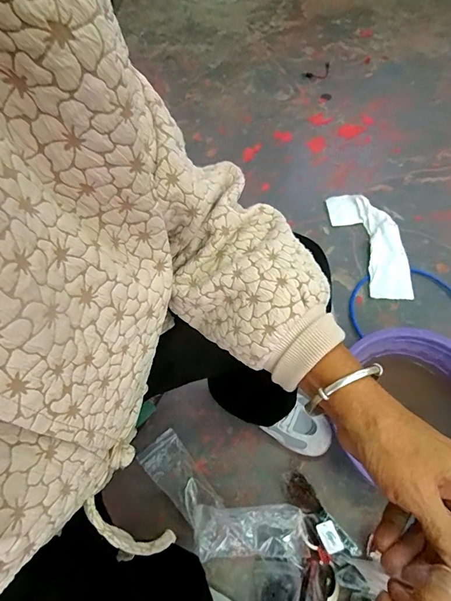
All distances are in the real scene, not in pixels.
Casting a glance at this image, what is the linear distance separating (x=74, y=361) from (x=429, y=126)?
1.36 meters

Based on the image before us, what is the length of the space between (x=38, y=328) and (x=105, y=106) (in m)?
0.10

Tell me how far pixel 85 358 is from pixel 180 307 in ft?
0.40

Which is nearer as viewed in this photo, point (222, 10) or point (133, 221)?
point (133, 221)

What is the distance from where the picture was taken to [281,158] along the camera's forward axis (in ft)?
3.71

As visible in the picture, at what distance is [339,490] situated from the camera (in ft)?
2.21

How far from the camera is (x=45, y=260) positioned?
16.4 centimetres

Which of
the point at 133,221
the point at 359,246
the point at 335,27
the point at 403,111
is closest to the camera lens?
the point at 133,221

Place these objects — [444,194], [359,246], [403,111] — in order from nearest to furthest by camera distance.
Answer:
1. [359,246]
2. [444,194]
3. [403,111]

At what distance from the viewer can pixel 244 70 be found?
1.34m

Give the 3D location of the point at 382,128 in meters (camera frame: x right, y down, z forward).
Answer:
(0.490, -0.536, 1.166)

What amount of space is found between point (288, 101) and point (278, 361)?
1228 mm

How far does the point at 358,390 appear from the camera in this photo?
24.6 centimetres

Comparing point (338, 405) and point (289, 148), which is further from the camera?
point (289, 148)

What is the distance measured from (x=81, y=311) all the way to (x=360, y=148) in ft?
3.83

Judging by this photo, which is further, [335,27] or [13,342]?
[335,27]

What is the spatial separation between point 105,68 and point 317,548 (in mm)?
701

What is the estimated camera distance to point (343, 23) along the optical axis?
152.1 cm

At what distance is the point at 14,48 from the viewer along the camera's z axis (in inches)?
5.60

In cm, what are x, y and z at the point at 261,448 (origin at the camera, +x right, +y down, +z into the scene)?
(6.9, 28.0, 70.6)

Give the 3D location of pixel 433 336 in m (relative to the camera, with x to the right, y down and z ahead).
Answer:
(0.392, 0.068, 0.705)

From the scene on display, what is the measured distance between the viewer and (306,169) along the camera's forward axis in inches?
42.72

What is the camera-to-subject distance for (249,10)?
1.59 m
